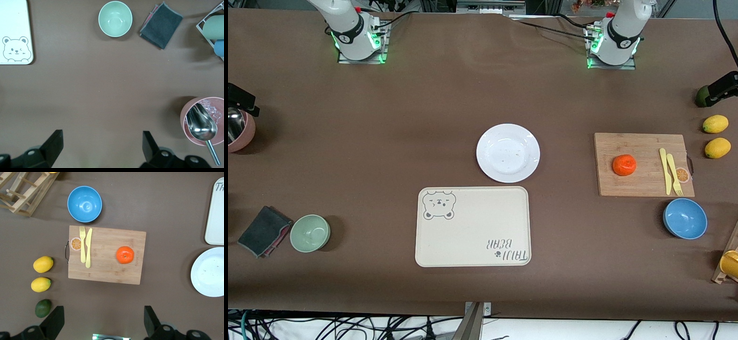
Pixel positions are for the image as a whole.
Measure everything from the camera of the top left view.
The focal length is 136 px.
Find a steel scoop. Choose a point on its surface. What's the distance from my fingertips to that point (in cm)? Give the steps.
Where the fingertips would meet: at (103, 133), depth ≈ 16.4 cm
Steel scoop: at (201, 124), depth ≈ 52.9 cm
Forward = object depth - fingertip depth = 52.9 - 16.4 = 36.5 cm
Right of the fingertips ≈ 36.0 cm
Down from the fingertips ≈ 9.6 cm
Total distance = √(forward² + right² + down²) = √(36.5² + 36.0² + 9.6²) = 52.2 cm
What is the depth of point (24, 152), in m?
0.64
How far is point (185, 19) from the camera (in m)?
0.52
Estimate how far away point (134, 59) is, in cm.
55.5
